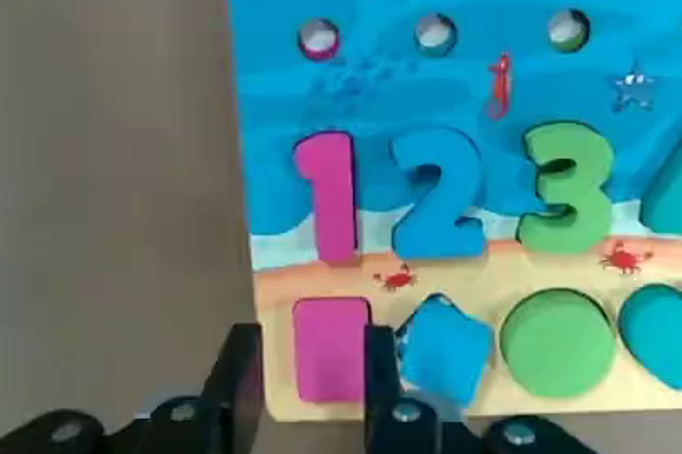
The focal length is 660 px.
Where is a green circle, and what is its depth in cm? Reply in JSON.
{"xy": [557, 340], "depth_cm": 20.7}
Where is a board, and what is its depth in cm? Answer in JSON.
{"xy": [561, 70], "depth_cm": 19.4}
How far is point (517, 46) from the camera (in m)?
0.192
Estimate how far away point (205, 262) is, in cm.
21.3
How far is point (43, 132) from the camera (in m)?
0.203
